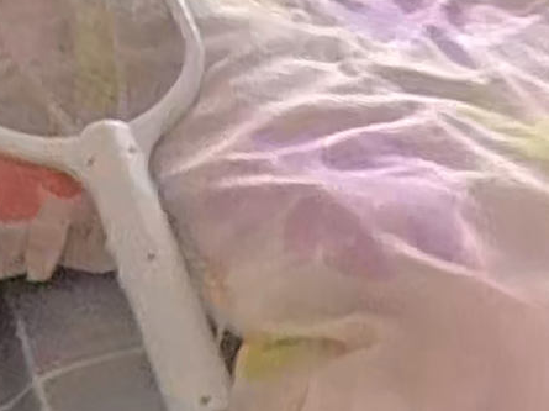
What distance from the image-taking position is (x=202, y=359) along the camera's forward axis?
20.52 inches

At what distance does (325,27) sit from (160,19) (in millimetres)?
198

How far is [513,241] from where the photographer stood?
1.926 feet

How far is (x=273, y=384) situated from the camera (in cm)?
51.0

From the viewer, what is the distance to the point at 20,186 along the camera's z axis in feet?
2.009

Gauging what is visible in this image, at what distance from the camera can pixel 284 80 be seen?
2.300 feet

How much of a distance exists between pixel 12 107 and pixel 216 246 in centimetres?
17.8

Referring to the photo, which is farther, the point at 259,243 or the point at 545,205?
the point at 545,205

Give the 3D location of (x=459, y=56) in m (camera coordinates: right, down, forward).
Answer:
(0.163, -0.131, 0.842)

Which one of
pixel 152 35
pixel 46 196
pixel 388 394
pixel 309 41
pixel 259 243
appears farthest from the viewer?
pixel 309 41

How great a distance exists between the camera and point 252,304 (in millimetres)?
536

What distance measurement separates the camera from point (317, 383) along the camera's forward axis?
0.503 metres

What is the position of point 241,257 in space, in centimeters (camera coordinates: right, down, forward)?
(-1.9, 3.0, 55.5)

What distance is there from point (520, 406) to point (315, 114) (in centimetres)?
26.3

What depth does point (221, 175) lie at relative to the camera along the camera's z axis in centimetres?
59.4

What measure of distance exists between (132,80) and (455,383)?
0.310m

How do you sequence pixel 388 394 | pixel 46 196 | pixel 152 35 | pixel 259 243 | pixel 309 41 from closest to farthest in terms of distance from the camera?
pixel 388 394 < pixel 259 243 < pixel 46 196 < pixel 152 35 < pixel 309 41

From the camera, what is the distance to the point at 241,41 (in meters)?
0.709

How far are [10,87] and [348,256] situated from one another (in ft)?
0.867

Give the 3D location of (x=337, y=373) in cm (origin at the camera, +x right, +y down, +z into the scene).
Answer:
(3.3, 8.7, 50.4)

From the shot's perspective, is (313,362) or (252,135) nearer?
(313,362)

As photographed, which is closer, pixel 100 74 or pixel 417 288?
pixel 417 288
